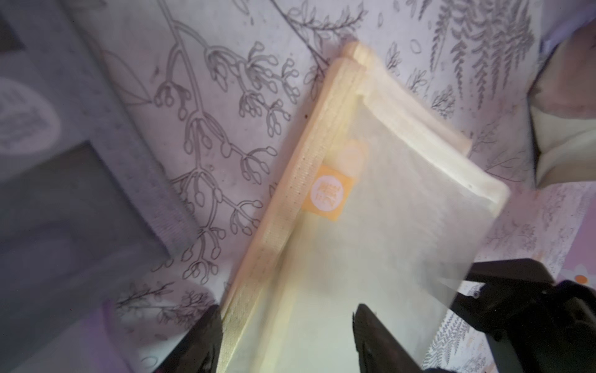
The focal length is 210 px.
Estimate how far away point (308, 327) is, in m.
0.126
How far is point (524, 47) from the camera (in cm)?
17.2
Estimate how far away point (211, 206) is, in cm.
8.5
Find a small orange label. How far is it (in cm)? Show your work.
Pixel: (330, 191)
Edges: (319, 214), (338, 172)
Size in the image = sqrt((338 - 319)^2 + (214 - 172)^2) = 46 px
True size ≈ 2.3 cm
Depth = focal length * true size / size in the image = 210 * 2.3 / 46 = 10.5 cm
